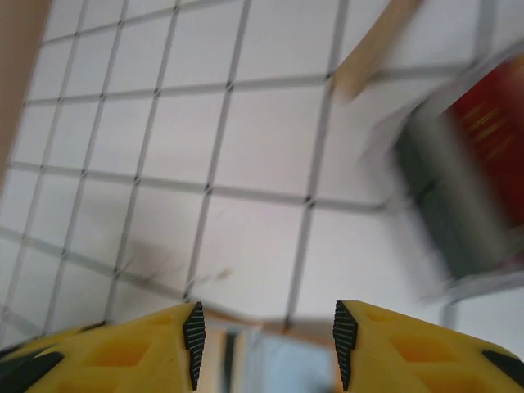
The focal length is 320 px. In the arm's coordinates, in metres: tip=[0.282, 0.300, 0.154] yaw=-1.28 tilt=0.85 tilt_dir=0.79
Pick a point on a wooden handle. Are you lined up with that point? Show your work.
Wooden handle: pixel (368, 57)
Spot straight below the gripper: (371, 298)
Gap right in the picture ≈ 0.022 m
Gap up in the picture ≈ 0.149 m
Picture right, in the arm's axes = (cos(yaw), sin(yaw)) = (cos(-1.28), sin(-1.28)) = (0.287, -0.958)
Picture up, in the arm's axes = (-sin(yaw), cos(yaw)) = (0.958, 0.287)
Move = gap right · picture right + gap up · picture up = 0.022 · (0.287, -0.958) + 0.149 · (0.958, 0.287) = (0.149, 0.022) m
Goal = tip + move = (0.282, 0.300) + (0.149, 0.022) = (0.431, 0.322) m
Length of the move = √(0.149² + 0.022²) = 0.151 m
Lined up (within 0.02 m)? 0.151 ≥ 0.02, so no
